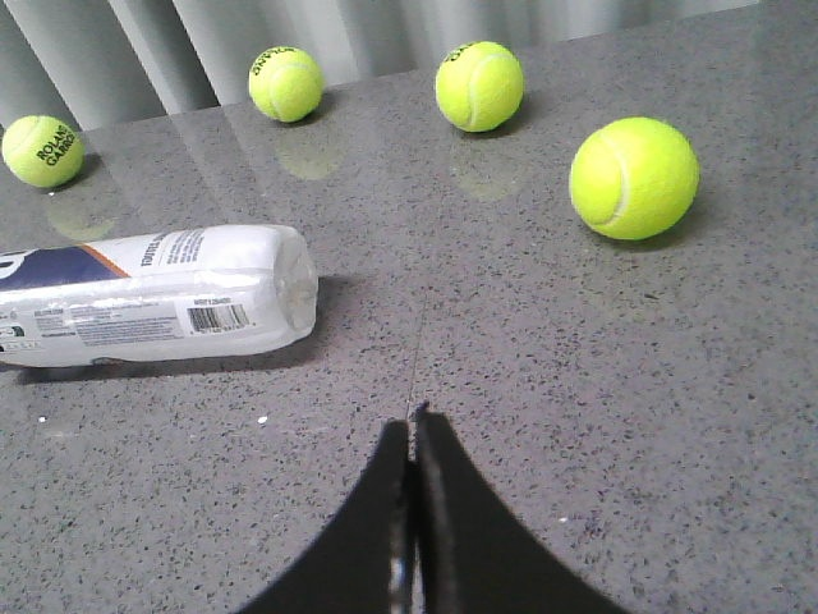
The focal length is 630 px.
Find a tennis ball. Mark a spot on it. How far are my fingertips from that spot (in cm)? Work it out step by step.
Where the fingertips would meet: pixel (421, 465), depth ≈ 11.7 cm
Tennis ball: pixel (634, 172), depth ≈ 32.6 cm
Ahead = object depth - fingertip depth = 32.6 - 11.7 = 20.9 cm
Right of the fingertips ≈ 11.5 cm
Down from the fingertips ≈ -9.4 cm
Total distance = √(ahead² + right² + down²) = √(20.9² + 11.5² + (-9.4)²) = 25.6 cm
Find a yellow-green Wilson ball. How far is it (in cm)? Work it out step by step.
Location: (481, 79)
Edges: (436, 86), (524, 86)
Size in the image = 524 - 436 = 88 px
Actual size ≈ 6.6 cm
Distance from the camera = focal length · actual size / size in the image = 630 · 6.6 / 88 = 47.2 cm
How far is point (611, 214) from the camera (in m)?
0.338
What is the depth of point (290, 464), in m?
0.304
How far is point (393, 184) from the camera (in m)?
0.474
